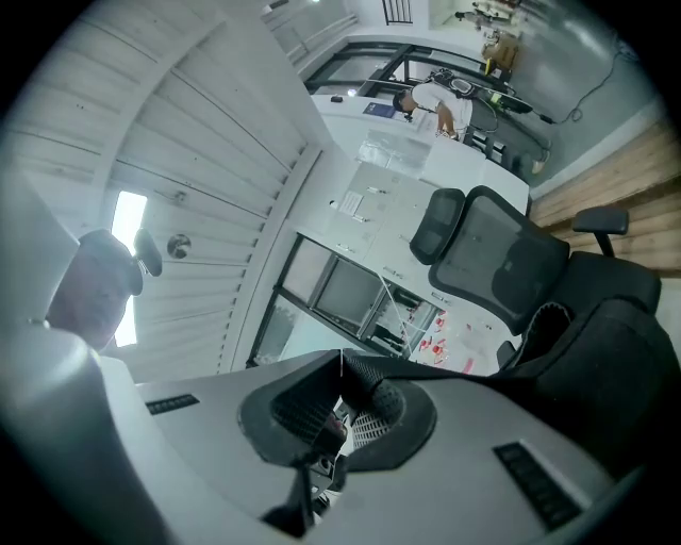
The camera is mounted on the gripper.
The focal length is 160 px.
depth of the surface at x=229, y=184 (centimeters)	133
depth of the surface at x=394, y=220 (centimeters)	127
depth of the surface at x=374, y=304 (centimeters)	207
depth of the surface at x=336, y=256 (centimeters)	212
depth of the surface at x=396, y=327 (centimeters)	203
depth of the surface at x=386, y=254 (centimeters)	128
